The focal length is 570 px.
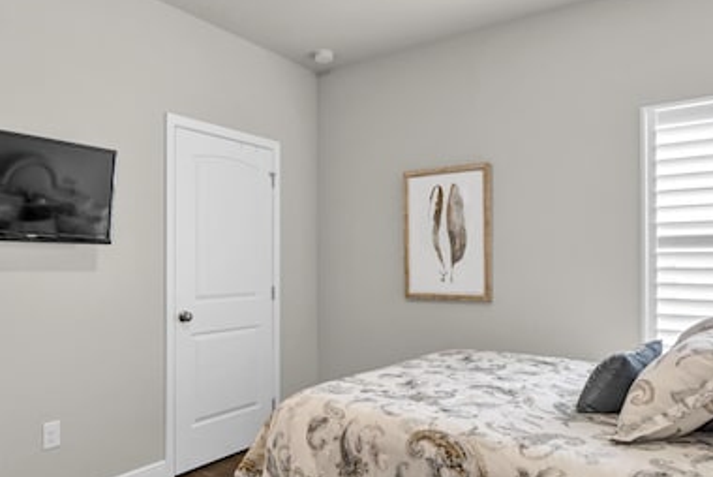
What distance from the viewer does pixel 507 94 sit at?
3476mm

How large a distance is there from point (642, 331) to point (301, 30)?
266 centimetres

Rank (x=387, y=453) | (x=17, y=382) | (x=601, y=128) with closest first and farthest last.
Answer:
(x=387, y=453) → (x=17, y=382) → (x=601, y=128)

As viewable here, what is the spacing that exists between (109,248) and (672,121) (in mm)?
3003

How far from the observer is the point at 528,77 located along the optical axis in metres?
3.40

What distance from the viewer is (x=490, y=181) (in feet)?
11.5

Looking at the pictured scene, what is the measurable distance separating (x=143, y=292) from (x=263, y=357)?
108cm

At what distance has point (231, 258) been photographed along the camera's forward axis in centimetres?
361

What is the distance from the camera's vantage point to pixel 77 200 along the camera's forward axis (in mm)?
2629

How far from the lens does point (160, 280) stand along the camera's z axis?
10.3 feet

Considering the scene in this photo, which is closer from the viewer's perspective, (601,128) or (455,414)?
(455,414)

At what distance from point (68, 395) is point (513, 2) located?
315 cm

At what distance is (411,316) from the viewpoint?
12.6 ft

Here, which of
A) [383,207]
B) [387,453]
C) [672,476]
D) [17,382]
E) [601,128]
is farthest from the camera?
[383,207]

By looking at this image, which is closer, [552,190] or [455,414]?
[455,414]

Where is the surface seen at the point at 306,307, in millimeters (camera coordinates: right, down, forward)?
(-375, 516, 4210)

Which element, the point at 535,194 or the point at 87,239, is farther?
the point at 535,194

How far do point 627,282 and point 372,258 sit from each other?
5.45 ft

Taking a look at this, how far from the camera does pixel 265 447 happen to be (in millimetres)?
2080

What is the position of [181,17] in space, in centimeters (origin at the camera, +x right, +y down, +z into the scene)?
(-103, -129, 333)

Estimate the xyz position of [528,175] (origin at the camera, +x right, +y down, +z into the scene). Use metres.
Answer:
(1.02, -0.37, 3.40)

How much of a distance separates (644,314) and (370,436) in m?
1.90

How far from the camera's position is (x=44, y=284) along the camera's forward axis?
2.63m
